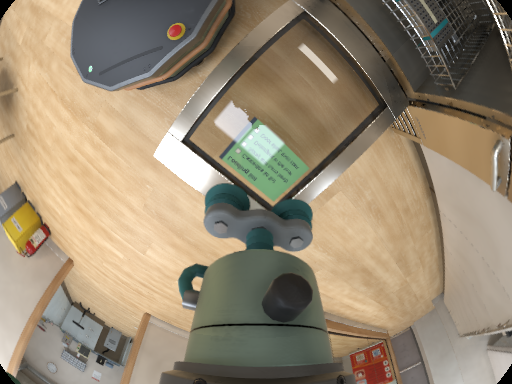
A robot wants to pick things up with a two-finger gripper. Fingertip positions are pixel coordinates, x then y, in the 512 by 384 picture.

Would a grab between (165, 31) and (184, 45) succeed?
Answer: No

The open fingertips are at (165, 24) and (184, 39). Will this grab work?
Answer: Yes

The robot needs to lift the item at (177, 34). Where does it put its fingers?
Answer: [[168, 24], [183, 37]]

